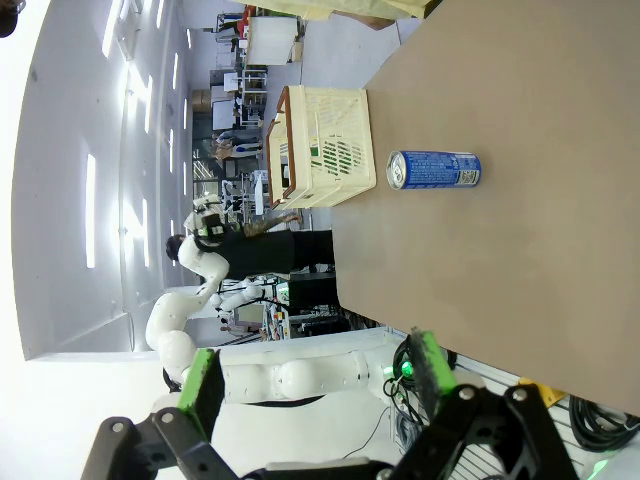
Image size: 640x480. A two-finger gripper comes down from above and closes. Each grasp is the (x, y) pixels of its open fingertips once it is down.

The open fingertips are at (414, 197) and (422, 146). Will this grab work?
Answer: Yes

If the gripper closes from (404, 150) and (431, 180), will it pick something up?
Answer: Yes

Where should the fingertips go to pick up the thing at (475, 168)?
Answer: [[415, 143], [415, 195]]

